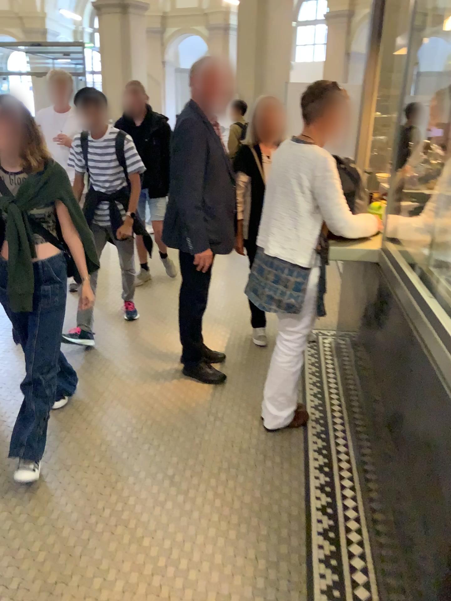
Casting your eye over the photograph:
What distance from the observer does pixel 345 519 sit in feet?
6.54

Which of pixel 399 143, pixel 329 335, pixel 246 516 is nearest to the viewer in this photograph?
pixel 399 143

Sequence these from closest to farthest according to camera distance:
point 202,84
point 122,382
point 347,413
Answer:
point 202,84 < point 347,413 < point 122,382

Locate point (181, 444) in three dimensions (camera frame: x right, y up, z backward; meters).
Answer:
(-0.22, -0.71, -2.44)

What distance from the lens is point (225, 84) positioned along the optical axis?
2.55 metres

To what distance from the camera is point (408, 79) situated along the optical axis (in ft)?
6.01

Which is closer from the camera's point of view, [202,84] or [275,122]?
[202,84]

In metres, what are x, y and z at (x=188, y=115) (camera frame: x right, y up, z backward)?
(-0.19, 0.91, -2.49)

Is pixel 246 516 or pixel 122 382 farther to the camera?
pixel 122 382

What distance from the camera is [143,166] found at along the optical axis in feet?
11.4

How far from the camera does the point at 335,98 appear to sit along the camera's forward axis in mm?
2025

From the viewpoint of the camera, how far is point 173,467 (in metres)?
2.28

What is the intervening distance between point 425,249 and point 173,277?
9.65 ft

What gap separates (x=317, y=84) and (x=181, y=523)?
6.04 ft

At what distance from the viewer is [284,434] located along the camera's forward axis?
8.32 ft

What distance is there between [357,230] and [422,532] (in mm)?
1247

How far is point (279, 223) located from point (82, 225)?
873 mm

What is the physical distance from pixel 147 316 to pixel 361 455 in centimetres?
211

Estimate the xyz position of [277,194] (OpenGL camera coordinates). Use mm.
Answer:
(217, 445, -2143)

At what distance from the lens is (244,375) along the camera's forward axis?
10.2 feet

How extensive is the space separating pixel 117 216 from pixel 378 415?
88.7 inches

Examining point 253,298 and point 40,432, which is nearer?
point 40,432

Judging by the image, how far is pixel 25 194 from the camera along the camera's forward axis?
2.06 metres
